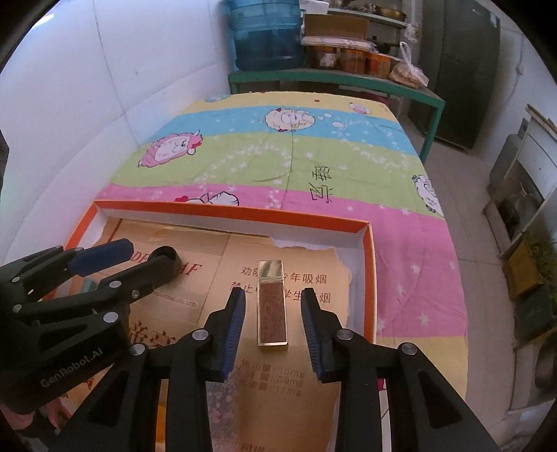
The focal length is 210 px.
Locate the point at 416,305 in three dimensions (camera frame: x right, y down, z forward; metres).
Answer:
(0.113, 0.054, 0.138)

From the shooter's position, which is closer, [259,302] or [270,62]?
[259,302]

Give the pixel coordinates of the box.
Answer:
[369,278]

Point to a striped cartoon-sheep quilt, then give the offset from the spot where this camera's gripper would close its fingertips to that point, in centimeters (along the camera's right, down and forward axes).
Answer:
(279,160), offset (0.4, -13.1, 12.2)

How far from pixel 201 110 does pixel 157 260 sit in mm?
434

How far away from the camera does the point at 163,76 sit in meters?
0.34

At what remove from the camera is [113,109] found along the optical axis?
253 mm

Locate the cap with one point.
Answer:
[167,256]

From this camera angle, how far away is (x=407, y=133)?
1343mm

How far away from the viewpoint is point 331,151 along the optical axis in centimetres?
26.0

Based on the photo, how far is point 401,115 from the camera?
1.56 metres

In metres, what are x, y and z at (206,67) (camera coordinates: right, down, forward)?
(-0.211, -0.526, 0.482)

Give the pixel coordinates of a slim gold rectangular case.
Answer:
[272,306]

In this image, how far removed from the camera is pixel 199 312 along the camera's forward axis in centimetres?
14.4

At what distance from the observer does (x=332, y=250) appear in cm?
16.5

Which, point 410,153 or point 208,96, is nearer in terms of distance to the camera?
point 410,153

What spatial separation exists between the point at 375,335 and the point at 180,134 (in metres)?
0.41

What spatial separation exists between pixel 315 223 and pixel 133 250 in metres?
0.15

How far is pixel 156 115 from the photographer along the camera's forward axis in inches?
14.49

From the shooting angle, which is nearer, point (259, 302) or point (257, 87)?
point (259, 302)

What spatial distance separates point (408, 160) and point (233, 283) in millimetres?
280
